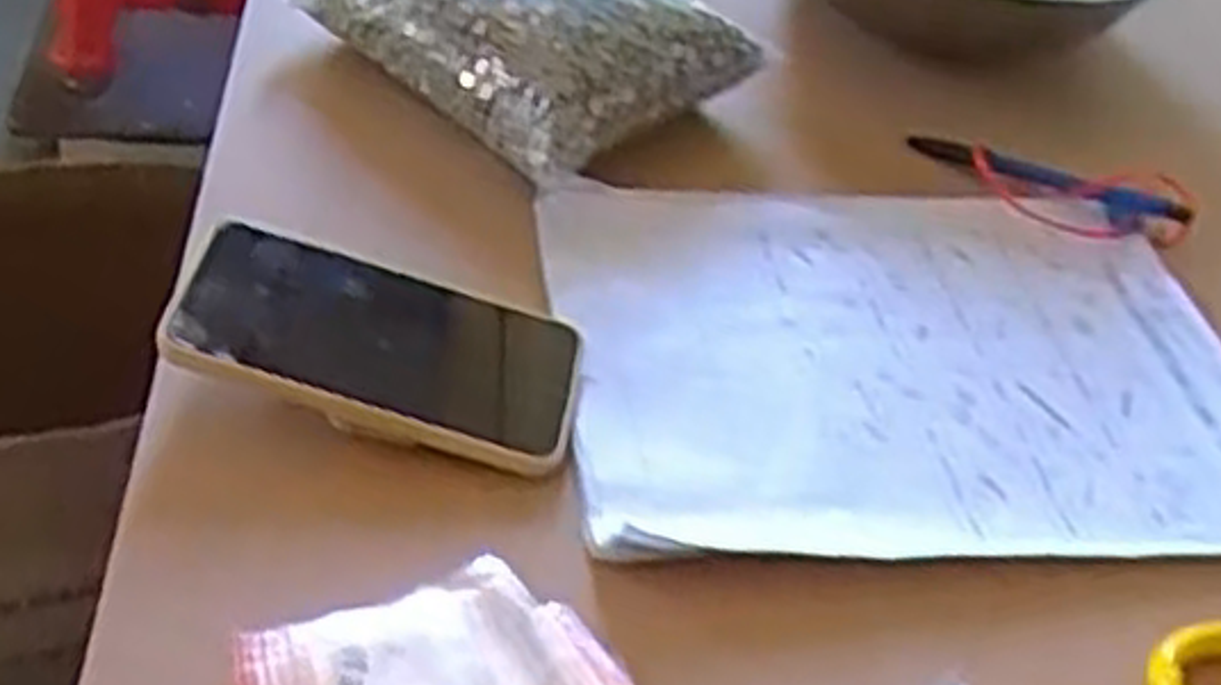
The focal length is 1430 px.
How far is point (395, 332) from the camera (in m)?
0.554
